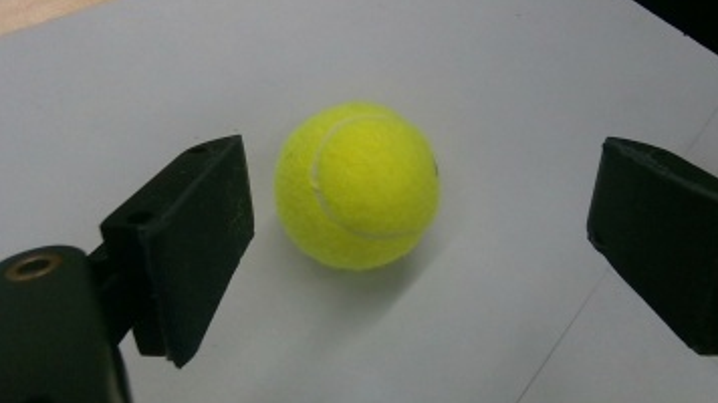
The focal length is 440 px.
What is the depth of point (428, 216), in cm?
16.7
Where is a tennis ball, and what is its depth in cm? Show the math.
Location: (355, 170)
Opposite edges: (356, 103), (356, 269)
Size in the image = 269 - 103 = 166 px
Real size ≈ 6.2 cm
Depth = focal length × real size / size in the image = 440 × 6.2 / 166 = 16.4 cm
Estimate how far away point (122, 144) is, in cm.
20.6
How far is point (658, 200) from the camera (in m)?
0.082
